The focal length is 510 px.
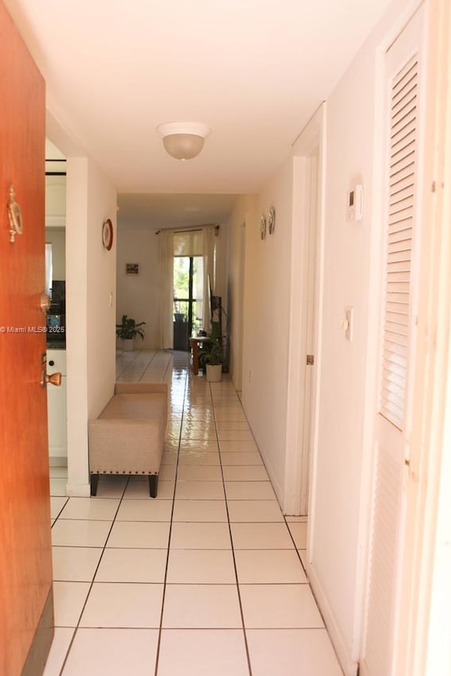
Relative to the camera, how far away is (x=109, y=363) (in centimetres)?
405

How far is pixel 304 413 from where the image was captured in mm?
3065

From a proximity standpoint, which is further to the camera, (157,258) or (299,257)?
(157,258)

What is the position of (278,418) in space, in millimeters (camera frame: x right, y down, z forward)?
(352, 534, 3401)

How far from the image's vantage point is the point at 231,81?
198cm

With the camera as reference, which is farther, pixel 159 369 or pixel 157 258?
pixel 157 258

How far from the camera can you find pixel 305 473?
3.10 meters

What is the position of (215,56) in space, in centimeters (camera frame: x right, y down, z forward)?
(-4, -98, 176)

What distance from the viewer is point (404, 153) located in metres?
1.44

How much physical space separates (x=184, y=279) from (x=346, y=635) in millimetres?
8381

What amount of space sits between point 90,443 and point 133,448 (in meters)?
0.28

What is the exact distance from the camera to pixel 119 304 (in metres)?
10.3

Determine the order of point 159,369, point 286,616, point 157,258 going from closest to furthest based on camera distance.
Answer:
point 286,616, point 159,369, point 157,258

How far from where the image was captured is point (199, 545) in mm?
2711

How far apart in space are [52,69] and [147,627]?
2.18 m

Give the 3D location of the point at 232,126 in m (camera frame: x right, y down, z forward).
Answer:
(0.04, -1.06, 2.55)

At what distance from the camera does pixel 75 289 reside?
10.4 ft

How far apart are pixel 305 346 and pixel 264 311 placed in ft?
3.80

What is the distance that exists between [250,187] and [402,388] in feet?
9.93

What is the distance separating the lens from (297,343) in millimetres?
3001

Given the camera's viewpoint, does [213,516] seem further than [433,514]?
Yes

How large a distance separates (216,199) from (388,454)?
5571 millimetres

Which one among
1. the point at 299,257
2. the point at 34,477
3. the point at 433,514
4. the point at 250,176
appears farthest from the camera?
the point at 250,176
